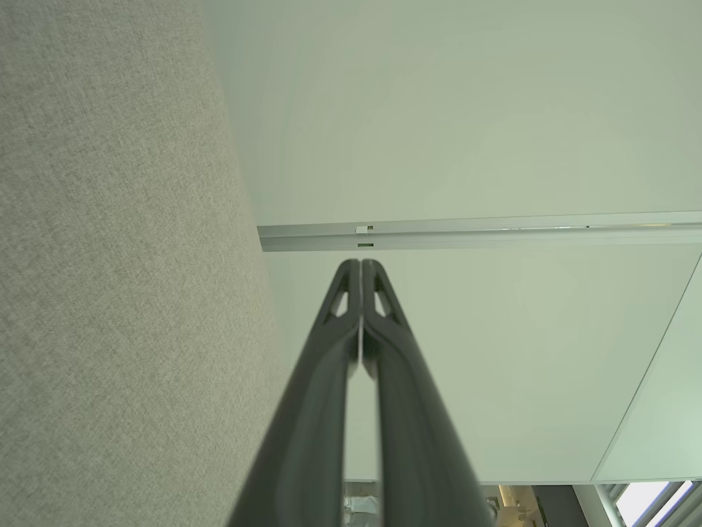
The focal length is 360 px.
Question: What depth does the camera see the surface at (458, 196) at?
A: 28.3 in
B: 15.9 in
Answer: A

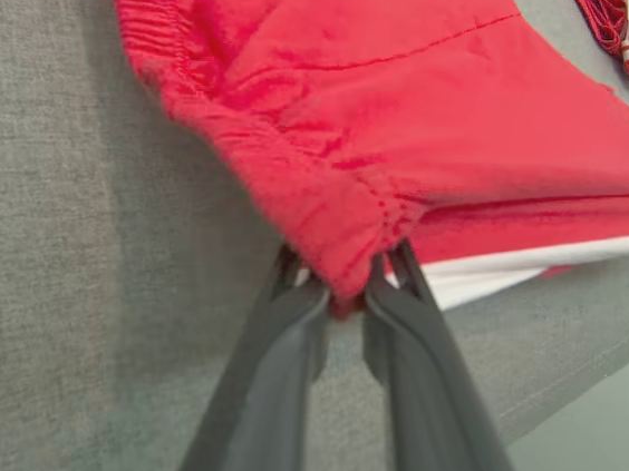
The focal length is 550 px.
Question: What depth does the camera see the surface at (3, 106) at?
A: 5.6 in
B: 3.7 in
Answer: A

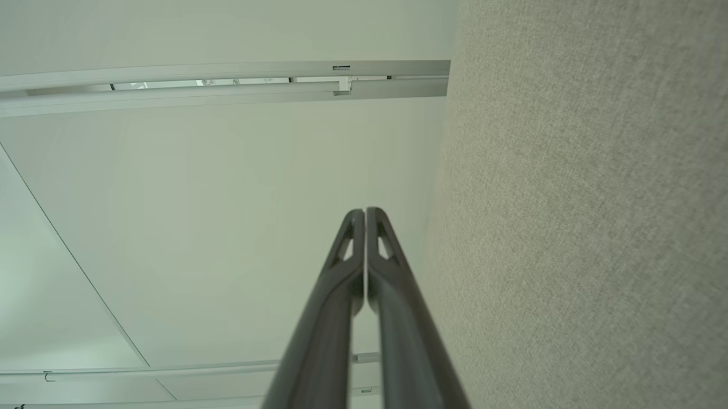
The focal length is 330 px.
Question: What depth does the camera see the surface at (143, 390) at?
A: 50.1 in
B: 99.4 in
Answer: A

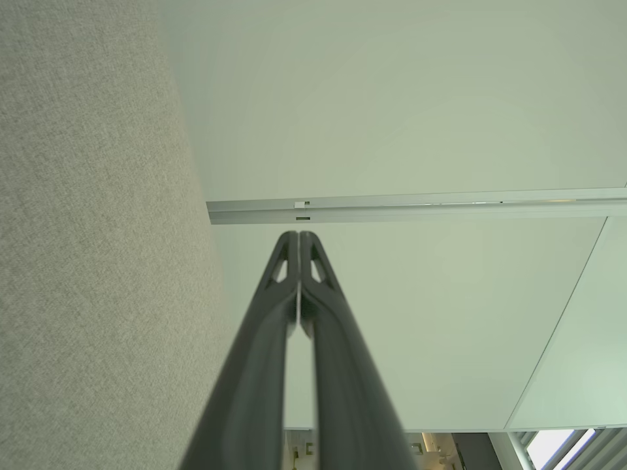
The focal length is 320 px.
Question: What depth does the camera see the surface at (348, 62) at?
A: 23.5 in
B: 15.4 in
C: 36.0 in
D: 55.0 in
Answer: A

